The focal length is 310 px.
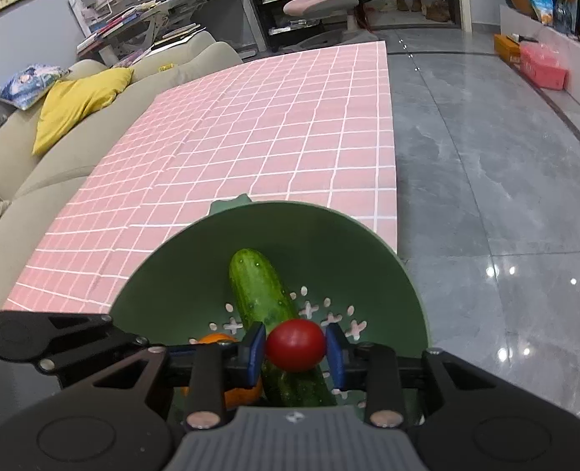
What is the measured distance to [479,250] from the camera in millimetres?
664

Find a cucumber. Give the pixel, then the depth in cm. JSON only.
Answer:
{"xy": [257, 288], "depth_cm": 18.9}

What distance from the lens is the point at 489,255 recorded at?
0.647 metres

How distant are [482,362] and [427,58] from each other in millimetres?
1703

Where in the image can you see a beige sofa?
(9, 184)

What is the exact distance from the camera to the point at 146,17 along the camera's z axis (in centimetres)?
119.8

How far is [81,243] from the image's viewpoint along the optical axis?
1.342 ft

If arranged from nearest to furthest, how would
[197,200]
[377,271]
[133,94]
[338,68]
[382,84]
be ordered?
1. [377,271]
2. [197,200]
3. [382,84]
4. [338,68]
5. [133,94]

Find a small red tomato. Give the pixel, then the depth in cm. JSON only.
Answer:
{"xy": [295, 345], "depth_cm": 12.6}

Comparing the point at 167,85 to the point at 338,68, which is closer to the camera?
the point at 338,68

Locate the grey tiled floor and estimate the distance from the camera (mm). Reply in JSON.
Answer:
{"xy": [488, 184], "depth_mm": 784}

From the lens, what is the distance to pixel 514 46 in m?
1.215

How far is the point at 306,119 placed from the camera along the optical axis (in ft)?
1.428

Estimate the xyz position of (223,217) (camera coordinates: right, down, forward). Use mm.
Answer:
(-46, -13, 211)

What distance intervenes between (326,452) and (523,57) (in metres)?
1.977

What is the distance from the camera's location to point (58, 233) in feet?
1.531

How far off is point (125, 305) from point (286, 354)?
0.426 ft

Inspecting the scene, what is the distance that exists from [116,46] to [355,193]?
1969 mm

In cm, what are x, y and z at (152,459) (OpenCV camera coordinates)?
(-2.4, 3.8, 3.9)

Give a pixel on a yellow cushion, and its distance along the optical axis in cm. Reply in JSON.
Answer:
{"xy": [76, 100], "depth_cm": 98.0}

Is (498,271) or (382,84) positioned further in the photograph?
(498,271)

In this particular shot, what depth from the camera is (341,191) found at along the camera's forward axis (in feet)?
1.023
